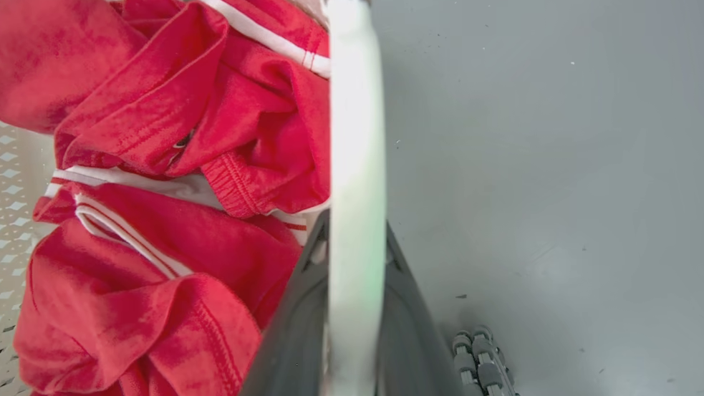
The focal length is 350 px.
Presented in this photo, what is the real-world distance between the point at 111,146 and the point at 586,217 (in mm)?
276

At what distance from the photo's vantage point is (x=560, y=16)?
21.5cm

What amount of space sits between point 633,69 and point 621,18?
3.2cm

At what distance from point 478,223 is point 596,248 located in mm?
74

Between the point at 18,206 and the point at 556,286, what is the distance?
1.302 feet

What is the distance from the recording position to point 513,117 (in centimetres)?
22.6

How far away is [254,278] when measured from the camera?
0.188 metres

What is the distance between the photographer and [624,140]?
0.709 ft

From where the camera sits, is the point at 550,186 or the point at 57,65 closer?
the point at 57,65

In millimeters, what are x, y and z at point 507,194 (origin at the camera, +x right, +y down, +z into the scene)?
(102, -3, 234)

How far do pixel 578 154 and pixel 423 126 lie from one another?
9.7 centimetres

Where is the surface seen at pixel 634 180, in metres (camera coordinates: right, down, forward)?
(0.174, -0.011, 0.218)

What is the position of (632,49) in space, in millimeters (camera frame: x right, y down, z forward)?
(174, -93, 217)

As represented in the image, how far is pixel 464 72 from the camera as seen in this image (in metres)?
0.229

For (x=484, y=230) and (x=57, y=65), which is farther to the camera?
(x=484, y=230)

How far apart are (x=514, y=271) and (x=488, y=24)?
6.39 inches

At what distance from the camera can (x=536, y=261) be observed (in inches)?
9.33

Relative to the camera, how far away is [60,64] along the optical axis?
0.163 m

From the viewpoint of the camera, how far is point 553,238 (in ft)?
0.760

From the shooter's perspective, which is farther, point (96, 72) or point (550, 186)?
point (550, 186)

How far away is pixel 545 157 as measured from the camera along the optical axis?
8.89 inches
